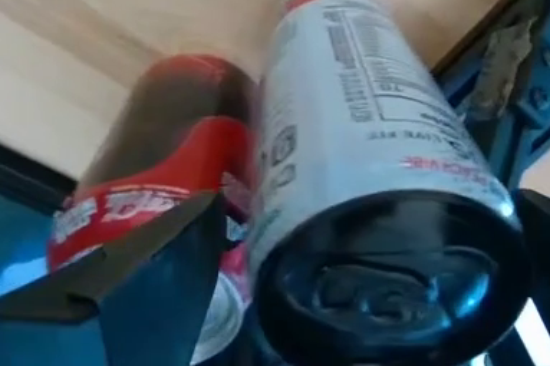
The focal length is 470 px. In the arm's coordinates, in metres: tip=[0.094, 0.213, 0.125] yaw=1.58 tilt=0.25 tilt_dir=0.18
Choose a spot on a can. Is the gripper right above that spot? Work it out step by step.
Can: at (388, 260)
Where the gripper would land: (377, 209)
Gap right in the picture ≈ -0.001 m
Gap up in the picture ≈ 0.010 m, ignoring height (the point only appears below the landing spot because of the viewpoint)
Picture right, in the arm's axes = (cos(yaw), sin(yaw)) = (cos(1.58), sin(1.58)) = (-0.009, 1.000)
Picture up, in the arm's axes = (-sin(yaw), cos(yaw)) = (-1.000, -0.009)
Move = gap right × picture right + gap up × picture up = -0.001 × (-0.009, 1.000) + 0.010 × (-1.000, -0.009) = (-0.010, -0.001) m
New position = tip + move = (0.094, 0.213) + (-0.010, -0.001) = (0.084, 0.212) m
Length of the move = √((-0.010)² + (-0.001)²) = 0.010 m
Lined up (within 0.02 m)? 0.010 < 0.02, so yes
